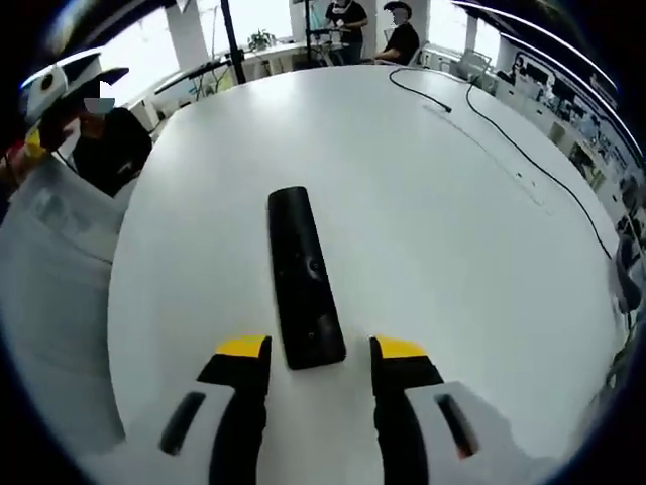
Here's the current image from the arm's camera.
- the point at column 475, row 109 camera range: 14 inches
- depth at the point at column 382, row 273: 6 inches
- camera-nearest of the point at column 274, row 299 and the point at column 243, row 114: the point at column 274, row 299
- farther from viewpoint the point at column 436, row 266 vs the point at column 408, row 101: the point at column 408, row 101
